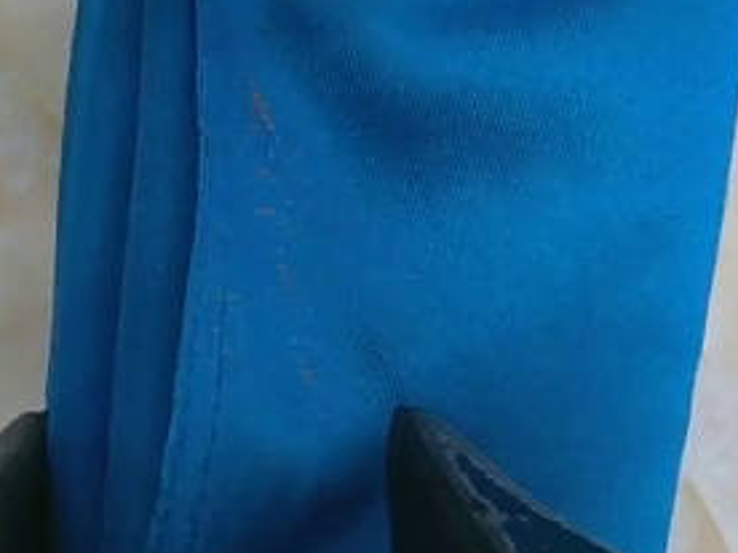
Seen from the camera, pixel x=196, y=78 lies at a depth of 6 in.
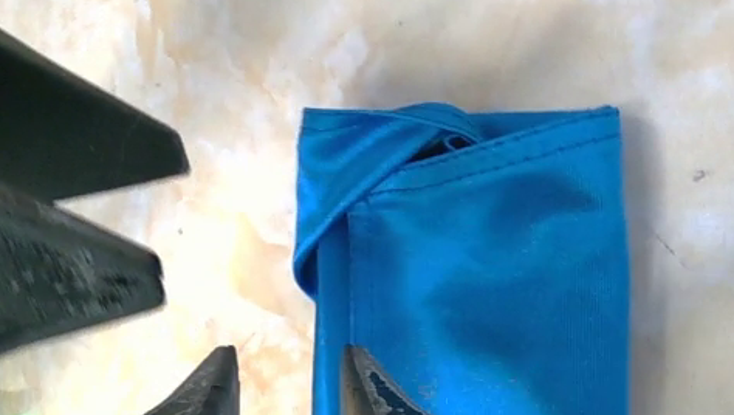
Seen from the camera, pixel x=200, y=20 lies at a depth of 10 in.
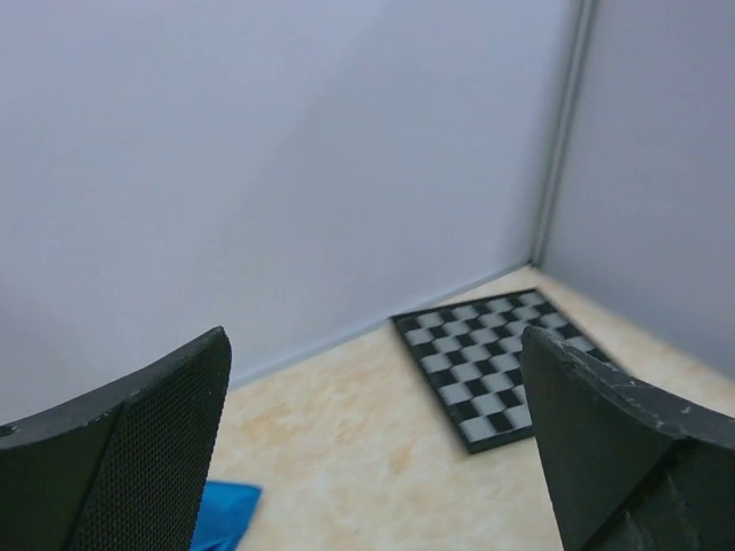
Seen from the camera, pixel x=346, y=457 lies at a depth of 27 in.
